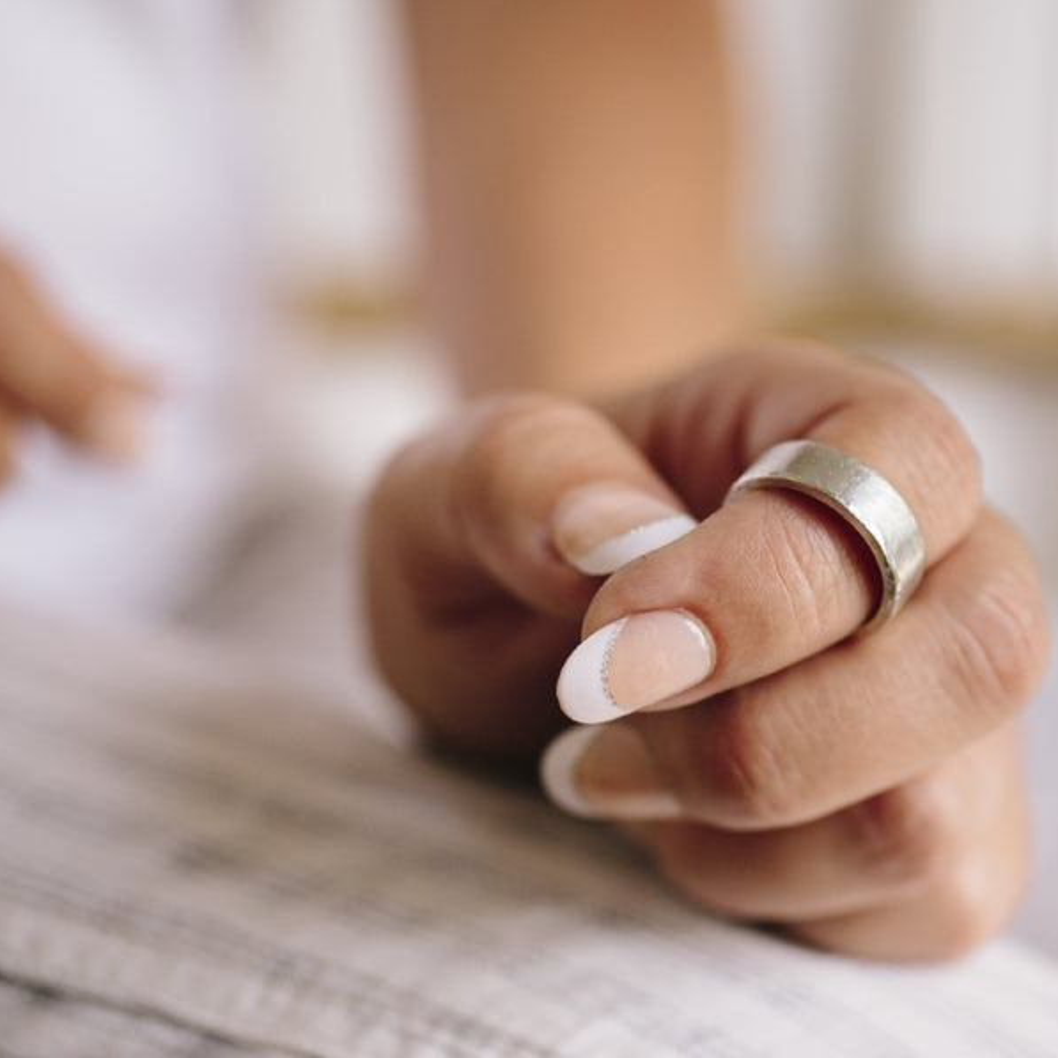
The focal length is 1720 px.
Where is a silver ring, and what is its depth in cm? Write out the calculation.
Position in the image: (855, 511)
Opposite edges: (778, 443), (920, 576)
Span in the image = √((920 - 778)² + (576 - 443)²) = 195 px
Physical span ≈ 1.9 cm
Distance = focal length · physical span / span in the image = 1720 · 1.9 / 195 = 16.8 cm
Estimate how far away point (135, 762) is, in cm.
20.9
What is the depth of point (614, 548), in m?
0.168
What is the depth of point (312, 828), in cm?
20.1
